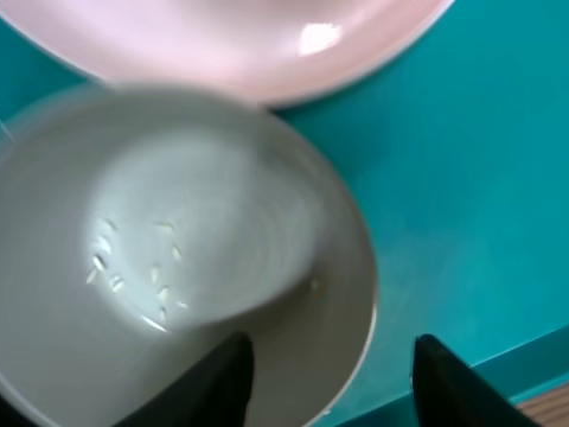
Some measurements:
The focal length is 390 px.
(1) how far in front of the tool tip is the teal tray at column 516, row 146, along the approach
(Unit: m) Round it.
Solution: 0.08 m more.
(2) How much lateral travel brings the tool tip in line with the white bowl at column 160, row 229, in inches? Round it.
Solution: It's 2 in to the left.
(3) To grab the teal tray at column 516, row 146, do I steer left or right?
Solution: Confirmed: right.
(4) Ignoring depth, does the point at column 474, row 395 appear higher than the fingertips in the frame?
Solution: No.
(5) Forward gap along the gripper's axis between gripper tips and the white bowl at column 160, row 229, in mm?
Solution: Around 45 mm forward.
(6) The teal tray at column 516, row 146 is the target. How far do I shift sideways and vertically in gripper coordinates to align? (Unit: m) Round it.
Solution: It's 0.08 m to the right and 0.03 m up in the gripper's frame.
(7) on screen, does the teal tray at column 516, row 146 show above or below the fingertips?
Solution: The teal tray at column 516, row 146 appears above the fingertips in the photo.
